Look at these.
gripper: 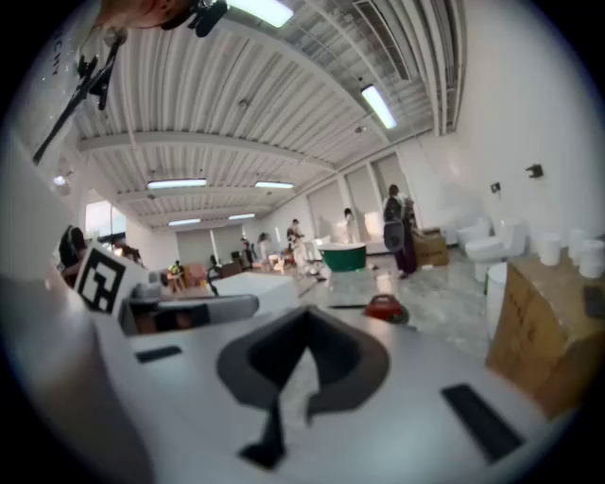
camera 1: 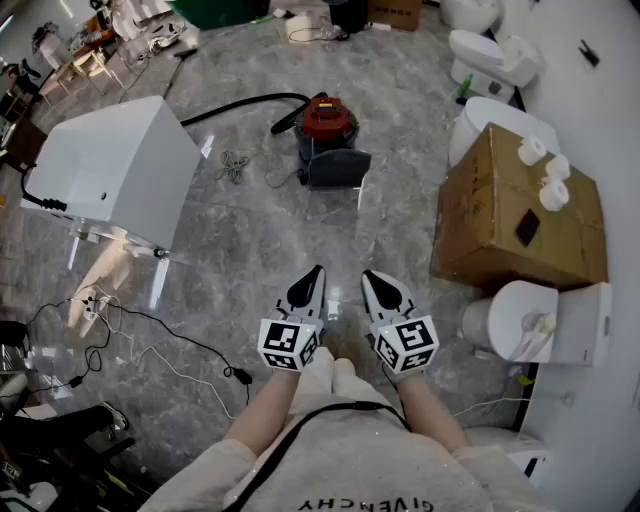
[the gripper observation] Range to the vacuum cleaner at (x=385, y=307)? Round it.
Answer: 0.7 metres
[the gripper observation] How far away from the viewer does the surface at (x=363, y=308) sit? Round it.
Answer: 1.5 metres
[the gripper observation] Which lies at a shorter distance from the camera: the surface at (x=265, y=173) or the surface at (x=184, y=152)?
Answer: the surface at (x=184, y=152)
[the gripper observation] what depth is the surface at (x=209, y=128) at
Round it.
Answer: 1.6 metres
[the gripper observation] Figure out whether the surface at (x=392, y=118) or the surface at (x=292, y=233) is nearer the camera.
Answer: the surface at (x=392, y=118)
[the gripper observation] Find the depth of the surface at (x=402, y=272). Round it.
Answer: 2.1 metres
